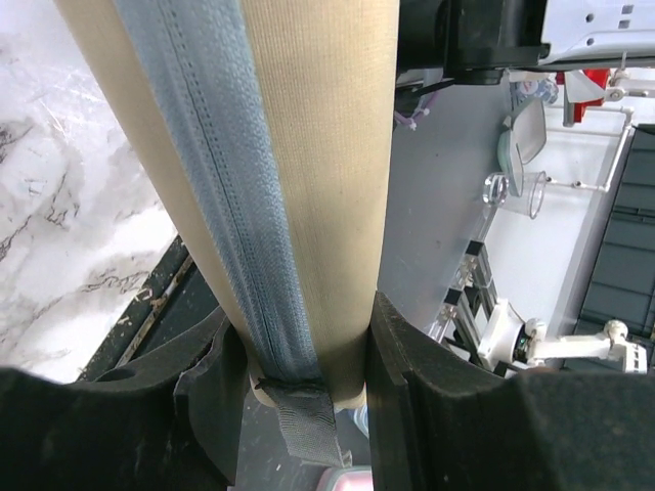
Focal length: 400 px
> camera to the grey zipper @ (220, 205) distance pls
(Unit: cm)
7 centimetres.
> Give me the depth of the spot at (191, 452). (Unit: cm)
7 centimetres.
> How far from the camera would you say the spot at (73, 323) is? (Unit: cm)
24 centimetres.
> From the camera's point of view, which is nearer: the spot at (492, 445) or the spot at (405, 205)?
The spot at (492, 445).
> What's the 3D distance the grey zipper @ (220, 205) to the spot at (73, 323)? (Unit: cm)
23 centimetres.
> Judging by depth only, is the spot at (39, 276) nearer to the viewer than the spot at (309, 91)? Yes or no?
No.
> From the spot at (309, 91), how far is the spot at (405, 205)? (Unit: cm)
50 centimetres.
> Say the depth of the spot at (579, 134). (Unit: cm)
246 centimetres.
